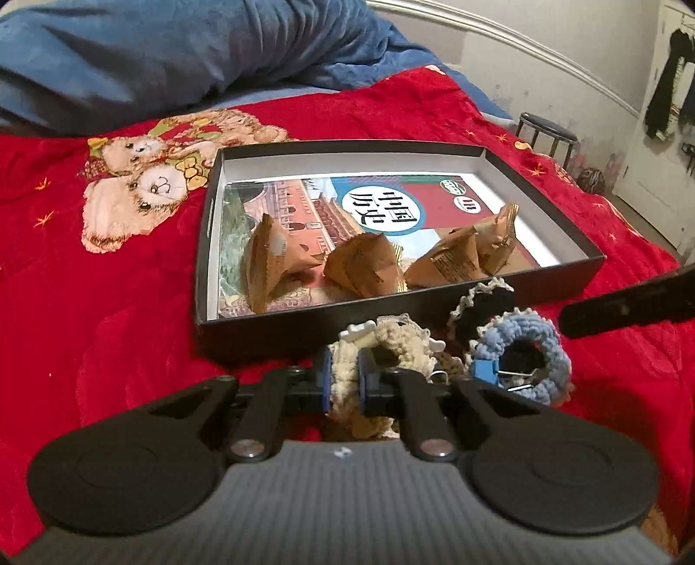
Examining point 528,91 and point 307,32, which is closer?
point 307,32

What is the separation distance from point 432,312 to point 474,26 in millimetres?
1464

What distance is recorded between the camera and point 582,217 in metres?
0.35

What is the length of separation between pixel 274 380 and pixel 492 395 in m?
0.07

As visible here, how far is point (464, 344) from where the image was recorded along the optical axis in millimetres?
183

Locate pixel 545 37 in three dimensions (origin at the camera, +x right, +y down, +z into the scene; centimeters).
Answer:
(103.4, -122.8, 106.5)

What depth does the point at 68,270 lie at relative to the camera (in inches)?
7.71

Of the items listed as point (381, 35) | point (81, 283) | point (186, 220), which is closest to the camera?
point (81, 283)

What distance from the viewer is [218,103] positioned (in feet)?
1.83

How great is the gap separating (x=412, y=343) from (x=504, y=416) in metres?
0.08

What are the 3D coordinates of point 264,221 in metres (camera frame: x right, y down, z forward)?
(-0.045, -0.032, 0.179)

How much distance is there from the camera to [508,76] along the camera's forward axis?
1.21 metres

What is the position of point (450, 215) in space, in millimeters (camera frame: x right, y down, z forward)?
(103, -59, 298)

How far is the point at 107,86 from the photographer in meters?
0.36

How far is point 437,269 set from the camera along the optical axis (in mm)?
208

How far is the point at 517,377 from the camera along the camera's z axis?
0.525 ft

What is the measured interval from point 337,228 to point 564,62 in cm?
192.1

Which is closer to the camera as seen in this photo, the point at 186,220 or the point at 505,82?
the point at 186,220

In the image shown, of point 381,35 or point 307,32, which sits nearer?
point 307,32

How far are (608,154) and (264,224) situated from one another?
282.5cm

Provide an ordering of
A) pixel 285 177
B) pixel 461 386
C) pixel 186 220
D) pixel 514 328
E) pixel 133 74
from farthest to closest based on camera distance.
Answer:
pixel 133 74 > pixel 285 177 > pixel 186 220 > pixel 514 328 > pixel 461 386

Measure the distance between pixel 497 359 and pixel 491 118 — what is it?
68.4cm

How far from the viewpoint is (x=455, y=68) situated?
1142 mm
